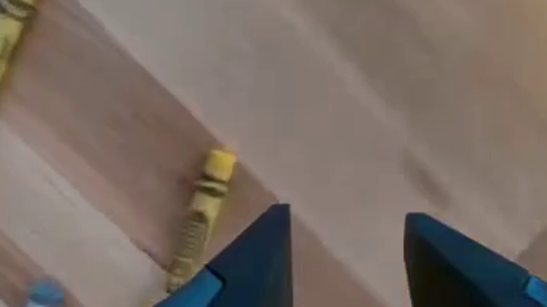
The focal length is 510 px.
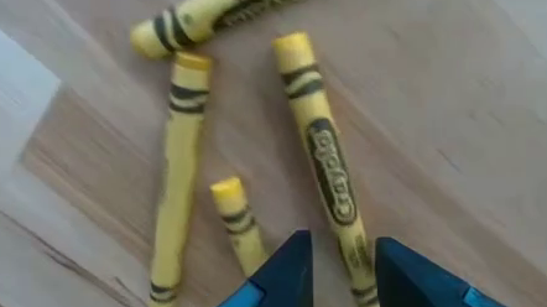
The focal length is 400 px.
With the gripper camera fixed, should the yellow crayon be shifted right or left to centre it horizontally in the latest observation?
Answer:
right
